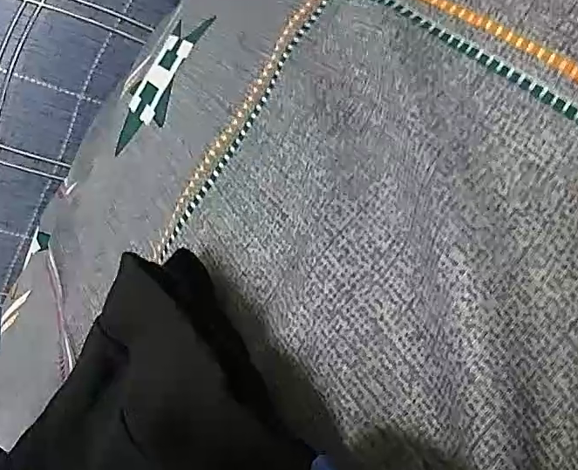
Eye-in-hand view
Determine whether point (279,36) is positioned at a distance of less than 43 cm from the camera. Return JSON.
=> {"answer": true}
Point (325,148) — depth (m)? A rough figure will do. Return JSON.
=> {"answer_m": 0.17}
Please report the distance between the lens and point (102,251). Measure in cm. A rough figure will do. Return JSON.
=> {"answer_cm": 28}
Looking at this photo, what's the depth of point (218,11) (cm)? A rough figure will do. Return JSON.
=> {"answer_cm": 28}
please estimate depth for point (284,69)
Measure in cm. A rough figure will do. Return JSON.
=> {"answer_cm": 21}
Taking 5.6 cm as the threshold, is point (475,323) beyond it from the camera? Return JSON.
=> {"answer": true}
